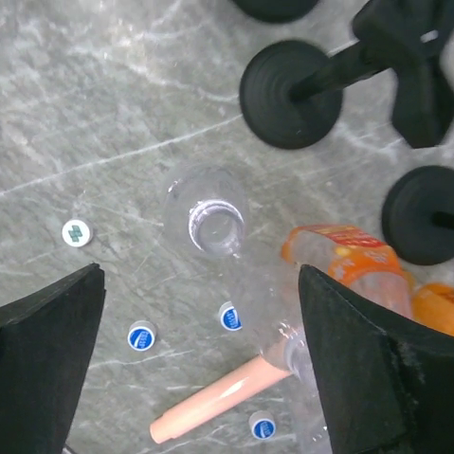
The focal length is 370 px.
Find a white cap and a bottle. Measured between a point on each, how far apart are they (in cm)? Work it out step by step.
White cap: pixel (77, 233), depth: about 38.7 cm
Bottle: pixel (449, 311), depth: about 38.7 cm
Gap in the image plane: about 39.8 cm
Depth gap = 38.7 - 38.7 = 0.0 cm
Distance = sqrt(gap in the image plane^2 + depth gap^2) = sqrt(39.8^2 + 0.0^2) = 39.8 cm
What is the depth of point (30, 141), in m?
0.38
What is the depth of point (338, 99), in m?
0.38
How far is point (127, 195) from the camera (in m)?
0.40
